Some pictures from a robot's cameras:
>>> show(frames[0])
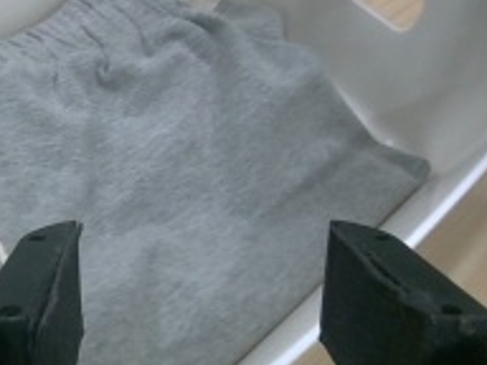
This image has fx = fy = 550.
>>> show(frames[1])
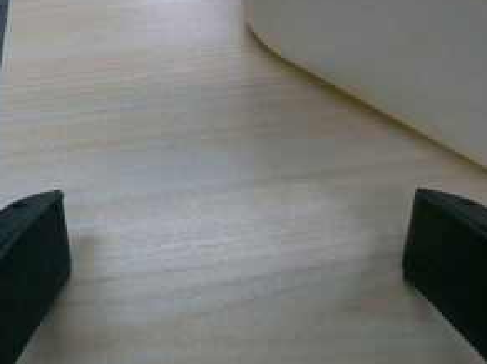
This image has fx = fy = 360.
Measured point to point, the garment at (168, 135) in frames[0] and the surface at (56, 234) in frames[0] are 14.2 cm apart.
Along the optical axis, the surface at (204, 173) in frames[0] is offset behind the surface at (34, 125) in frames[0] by 5.1 cm.
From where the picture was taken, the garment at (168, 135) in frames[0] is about 23.2 cm away.
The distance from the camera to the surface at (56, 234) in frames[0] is 9.3 cm.
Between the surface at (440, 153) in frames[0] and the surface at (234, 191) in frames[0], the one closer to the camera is the surface at (234, 191) in frames[0].
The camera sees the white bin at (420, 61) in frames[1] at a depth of 9.9 cm.
